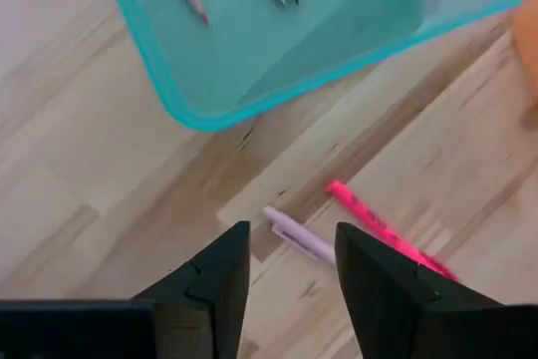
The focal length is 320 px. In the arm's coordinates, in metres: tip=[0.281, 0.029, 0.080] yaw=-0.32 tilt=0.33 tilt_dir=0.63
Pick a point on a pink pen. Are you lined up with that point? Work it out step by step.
Pink pen: at (339, 189)
Spot straight below the gripper: (255, 199)
Gap right in the image: about 0.055 m
Gap up in the image: about 0.006 m
Image right, in the arm's axes = (cos(yaw), sin(yaw)) = (cos(-0.32), sin(-0.32)) = (0.949, -0.315)
Image up, in the arm's axes = (-sin(yaw), cos(yaw)) = (0.315, 0.949)
Move = gap right * image right + gap up * image up = 0.055 * (0.949, -0.315) + 0.006 * (0.315, 0.949) = (0.054, -0.012) m
New position = tip + move = (0.281, 0.029) + (0.054, -0.012) = (0.335, 0.017) m
Distance to move = sqrt(0.054^2 + (-0.012)^2) = 0.055 m
Lined up (within 0.02 m)? 0.055 >= 0.02, so no
